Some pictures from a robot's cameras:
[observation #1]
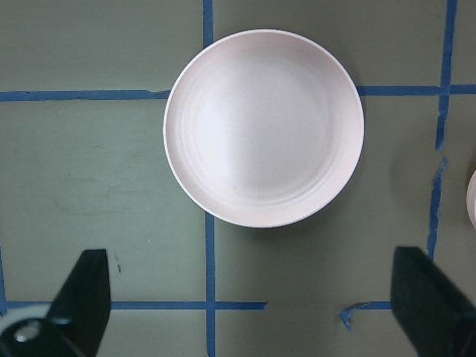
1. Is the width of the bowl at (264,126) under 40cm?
yep
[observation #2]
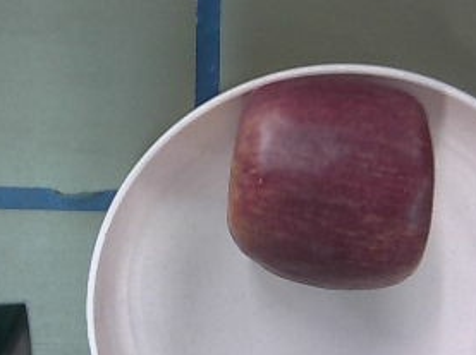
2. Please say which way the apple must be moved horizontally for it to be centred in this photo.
left
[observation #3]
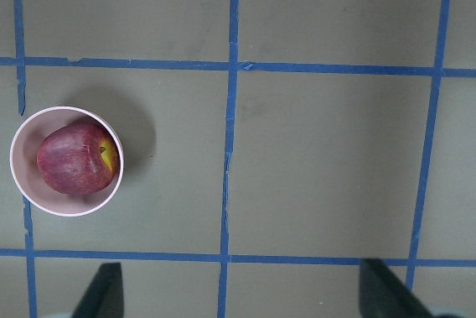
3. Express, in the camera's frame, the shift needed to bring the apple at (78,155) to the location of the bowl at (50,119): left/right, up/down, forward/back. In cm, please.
left: 4.1cm, up: 3.8cm, forward: 2.9cm
